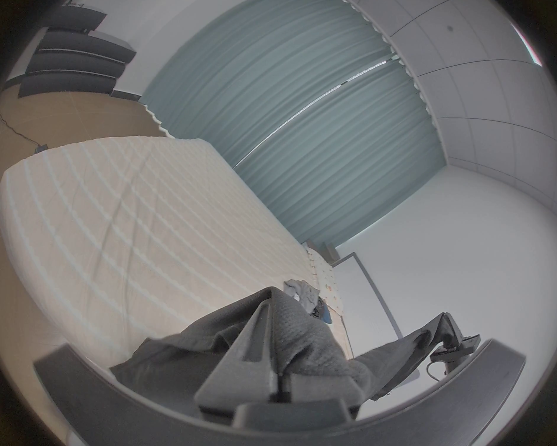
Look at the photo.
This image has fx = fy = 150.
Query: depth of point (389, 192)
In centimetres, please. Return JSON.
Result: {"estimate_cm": 175.3}
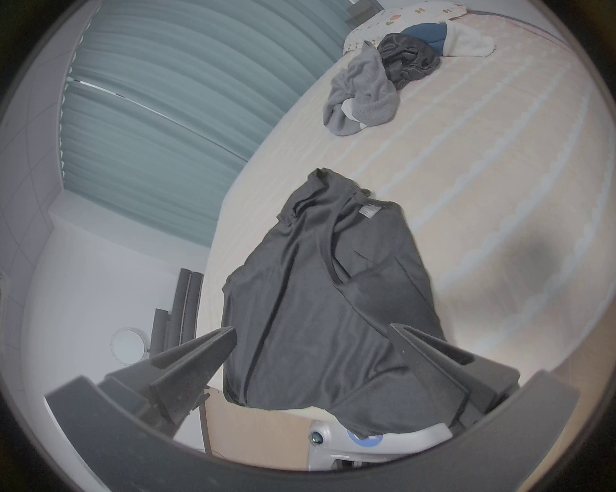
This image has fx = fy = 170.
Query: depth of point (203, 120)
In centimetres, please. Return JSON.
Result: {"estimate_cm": 109.1}
